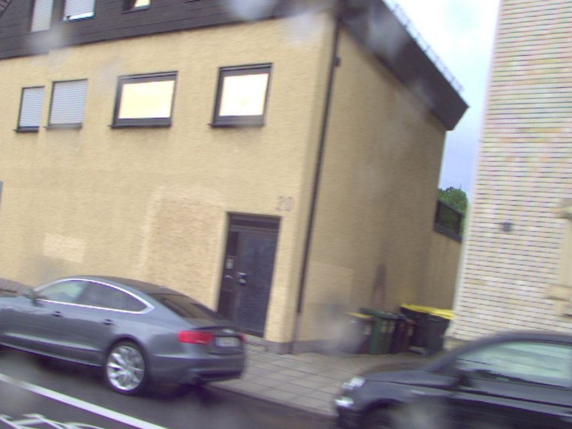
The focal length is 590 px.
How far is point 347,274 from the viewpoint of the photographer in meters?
14.3

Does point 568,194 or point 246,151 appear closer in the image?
point 568,194

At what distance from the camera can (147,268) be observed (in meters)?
13.8

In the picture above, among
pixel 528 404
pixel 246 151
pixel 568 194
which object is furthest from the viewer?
pixel 246 151

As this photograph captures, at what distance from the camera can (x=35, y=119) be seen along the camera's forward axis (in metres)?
17.2

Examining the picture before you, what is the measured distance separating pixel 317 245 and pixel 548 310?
478 centimetres

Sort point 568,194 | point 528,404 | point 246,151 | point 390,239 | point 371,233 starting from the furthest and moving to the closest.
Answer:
1. point 390,239
2. point 371,233
3. point 246,151
4. point 568,194
5. point 528,404

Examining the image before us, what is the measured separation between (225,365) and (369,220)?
27.9 ft

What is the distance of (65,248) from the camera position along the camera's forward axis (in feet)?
50.3

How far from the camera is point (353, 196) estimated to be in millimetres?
14249

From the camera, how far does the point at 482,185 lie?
34.3 ft

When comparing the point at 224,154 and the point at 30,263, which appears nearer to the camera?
the point at 224,154

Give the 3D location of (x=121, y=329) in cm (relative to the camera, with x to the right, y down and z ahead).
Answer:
(-208, 139, 728)

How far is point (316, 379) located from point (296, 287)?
258 cm

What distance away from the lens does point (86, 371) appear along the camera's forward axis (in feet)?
27.3

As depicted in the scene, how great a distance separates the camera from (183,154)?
13.7 m

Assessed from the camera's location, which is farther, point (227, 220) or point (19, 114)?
point (19, 114)

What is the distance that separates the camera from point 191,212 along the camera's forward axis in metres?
13.4

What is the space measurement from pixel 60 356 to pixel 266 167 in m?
6.23

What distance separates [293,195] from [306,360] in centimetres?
319

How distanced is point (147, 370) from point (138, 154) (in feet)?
27.3

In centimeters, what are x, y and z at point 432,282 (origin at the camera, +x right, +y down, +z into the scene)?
(487, 222, 2037)

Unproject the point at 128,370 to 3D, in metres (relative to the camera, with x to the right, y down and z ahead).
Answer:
(-1.97, 1.88, 7.14)
